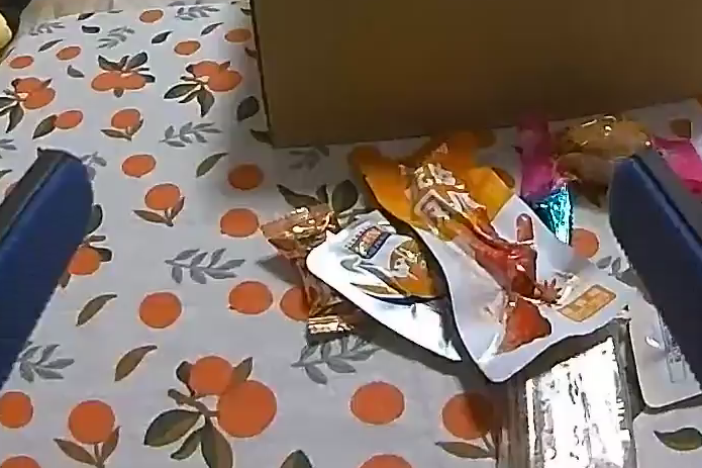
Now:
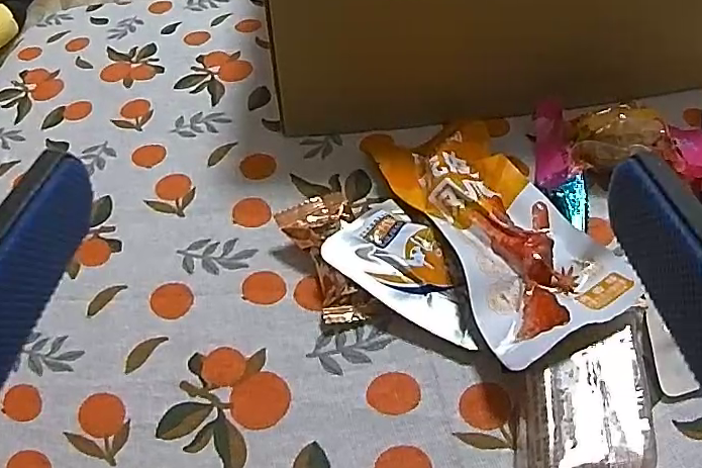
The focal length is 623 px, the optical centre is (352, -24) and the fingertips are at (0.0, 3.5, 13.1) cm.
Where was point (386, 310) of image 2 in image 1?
[371, 321]
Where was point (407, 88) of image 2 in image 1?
[394, 99]
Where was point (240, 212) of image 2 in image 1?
[228, 223]
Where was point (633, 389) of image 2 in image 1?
[614, 401]
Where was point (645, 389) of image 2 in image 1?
[626, 401]
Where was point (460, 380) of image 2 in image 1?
[443, 390]
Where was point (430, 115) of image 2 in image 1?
[417, 127]
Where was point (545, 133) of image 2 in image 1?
[532, 145]
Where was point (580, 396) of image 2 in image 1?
[561, 407]
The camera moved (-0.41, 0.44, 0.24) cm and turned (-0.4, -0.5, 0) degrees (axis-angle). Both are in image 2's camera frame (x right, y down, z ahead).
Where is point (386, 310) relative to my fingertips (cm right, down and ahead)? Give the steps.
In image 1: (371, 321)
Lens distortion: too large to triangulate
Estimated depth: about 23.6 cm
Right of the camera: about 1.4 cm
Down from the camera: about 14.2 cm
Offset = (right, down, depth) - fingertips = (1.4, 14.2, 23.6) - (0.0, 3.5, 13.1) = (1.4, 10.7, 10.5) cm
If I closed now, would that point be between the fingertips? no
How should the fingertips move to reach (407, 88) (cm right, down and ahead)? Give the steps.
In image 1: (394, 99)
Lens distortion: small
Corrected for the turn = (394, 99) rotated by (0.4, 0.5, 0) degrees = (399, 95)
Parallax in x = 399 - 407 = -8 px, too small to triangulate
Estimated depth: about 33.6 cm
Right of the camera = (x - centre x) * depth / focal length = (407 - 352) * 33.6 / 623 = 3.0 cm
Down from the camera = (y - centre y) * depth / focal length = (88 - (-24)) * 33.6 / 623 = 6.0 cm
Offset = (right, down, depth) - fingertips = (3.0, 6.0, 33.6) - (0.0, 3.5, 13.1) = (3.0, 2.5, 20.5) cm
If I closed now, would that point be between the fingertips? no
